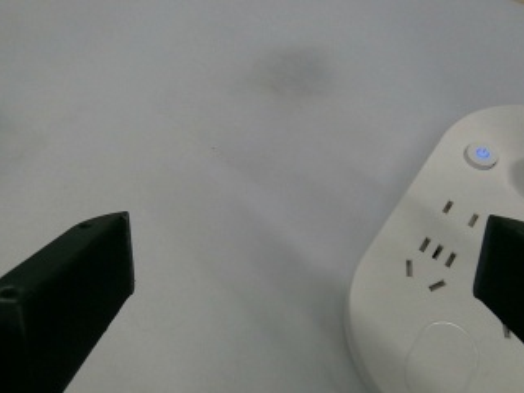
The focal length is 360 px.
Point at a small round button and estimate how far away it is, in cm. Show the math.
Pixel: (480, 153)
Opposite edges: (465, 156), (496, 156)
Size in pixels = 496 - 465 = 31 px
Actual size ≈ 1.6 cm
Distance from the camera = focal length * actual size / size in pixels = 360 * 1.6 / 31 = 18.6 cm
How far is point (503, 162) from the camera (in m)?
0.182
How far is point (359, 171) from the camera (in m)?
0.222
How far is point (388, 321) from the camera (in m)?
0.154
